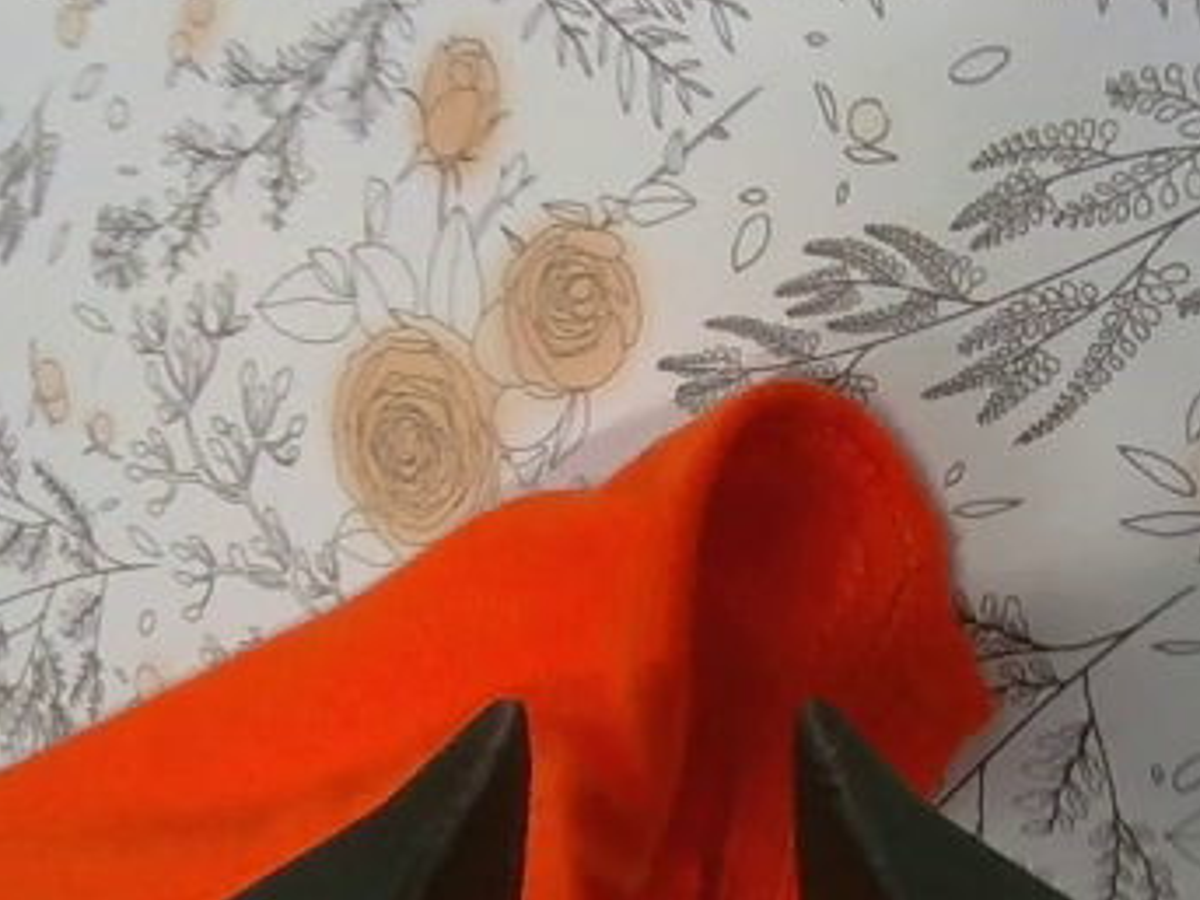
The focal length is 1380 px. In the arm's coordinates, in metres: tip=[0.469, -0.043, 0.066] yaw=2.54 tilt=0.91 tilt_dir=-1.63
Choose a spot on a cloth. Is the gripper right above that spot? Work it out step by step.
Cloth: pixel (757, 572)
Spot straight below the gripper: (859, 656)
Offset right in the image ≈ -0.014 m
Offset up in the image ≈ 0.011 m
Image right, in the arm's axes = (cos(yaw), sin(yaw)) = (cos(2.54), sin(2.54)) = (-0.824, 0.566)
Image up, in the arm's axes = (-sin(yaw), cos(yaw)) = (-0.566, -0.824)
Move = offset right · image right + offset up · image up = -0.014 · (-0.824, 0.566) + 0.011 · (-0.566, -0.824) = (0.005, -0.017) m
Target = tip + move = (0.469, -0.043) + (0.005, -0.017) = (0.474, -0.060) m
Distance to move = √(0.005² + (-0.017)²) = 0.018 m
Lined up (within 0.02 m)? 0.018 < 0.02, so yes
